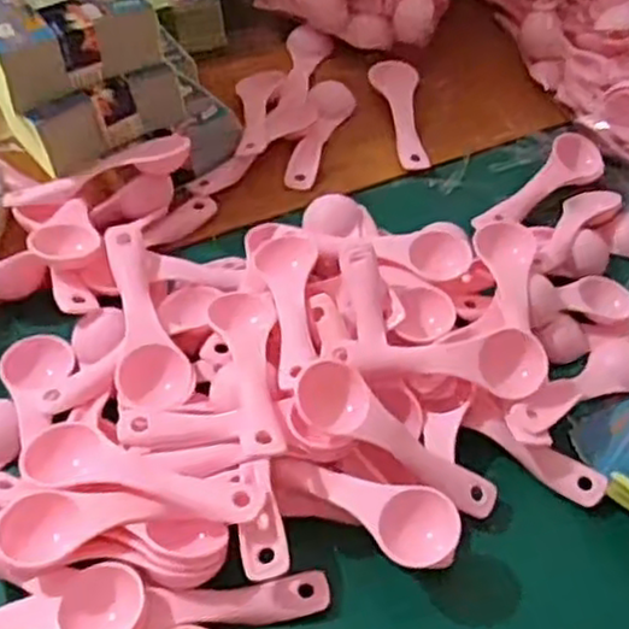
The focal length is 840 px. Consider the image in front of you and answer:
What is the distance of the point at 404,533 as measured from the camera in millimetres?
367

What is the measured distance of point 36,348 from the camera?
0.458 m

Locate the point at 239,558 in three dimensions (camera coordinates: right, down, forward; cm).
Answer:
(-3.3, 10.8, 37.1)

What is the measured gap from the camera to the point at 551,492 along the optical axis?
411 millimetres

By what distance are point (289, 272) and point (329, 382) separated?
89 mm

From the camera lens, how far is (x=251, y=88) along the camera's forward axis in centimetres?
60.7

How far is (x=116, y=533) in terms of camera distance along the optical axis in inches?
14.53

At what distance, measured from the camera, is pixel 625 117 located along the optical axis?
1.841 ft

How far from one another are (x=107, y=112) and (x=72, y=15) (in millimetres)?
56

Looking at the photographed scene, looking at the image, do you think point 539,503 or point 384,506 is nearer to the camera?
point 384,506

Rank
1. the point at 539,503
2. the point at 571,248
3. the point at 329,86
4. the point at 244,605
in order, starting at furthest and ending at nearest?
1. the point at 329,86
2. the point at 571,248
3. the point at 539,503
4. the point at 244,605

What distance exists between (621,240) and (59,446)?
364mm

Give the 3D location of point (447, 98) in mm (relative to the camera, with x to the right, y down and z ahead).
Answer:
(102, -164, 632)

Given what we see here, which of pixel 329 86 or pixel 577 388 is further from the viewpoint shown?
pixel 329 86

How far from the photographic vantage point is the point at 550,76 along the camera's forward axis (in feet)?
2.081

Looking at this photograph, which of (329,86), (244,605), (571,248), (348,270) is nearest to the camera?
(244,605)

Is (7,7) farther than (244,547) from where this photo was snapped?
Yes

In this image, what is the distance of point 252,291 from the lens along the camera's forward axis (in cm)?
45.7

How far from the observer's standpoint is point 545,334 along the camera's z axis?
46.9 centimetres

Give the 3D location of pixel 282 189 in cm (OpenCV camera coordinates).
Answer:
(-2.0, -8.3, 56.3)

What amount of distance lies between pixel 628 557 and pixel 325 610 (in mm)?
148

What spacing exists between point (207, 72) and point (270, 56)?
0.181ft

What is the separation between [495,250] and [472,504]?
15.9cm
